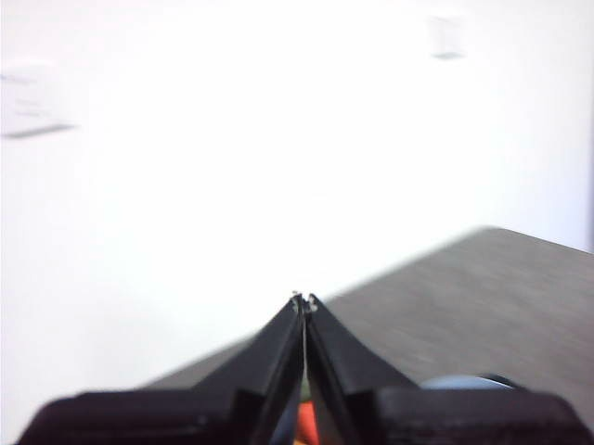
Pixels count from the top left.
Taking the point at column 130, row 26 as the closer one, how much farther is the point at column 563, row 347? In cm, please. approximately 10.2 centimetres
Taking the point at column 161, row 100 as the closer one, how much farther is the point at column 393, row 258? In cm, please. approximately 38.0 centimetres
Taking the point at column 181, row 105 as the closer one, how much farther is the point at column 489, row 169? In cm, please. approximately 45.9 centimetres
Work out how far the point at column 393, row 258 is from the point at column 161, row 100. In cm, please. approximately 65.3 centimetres
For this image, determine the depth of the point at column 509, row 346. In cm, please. approximately 74.7 centimetres
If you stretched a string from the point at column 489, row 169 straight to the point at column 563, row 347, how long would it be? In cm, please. approximately 55.5 centimetres
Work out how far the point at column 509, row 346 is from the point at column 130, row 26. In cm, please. approximately 80.8 centimetres
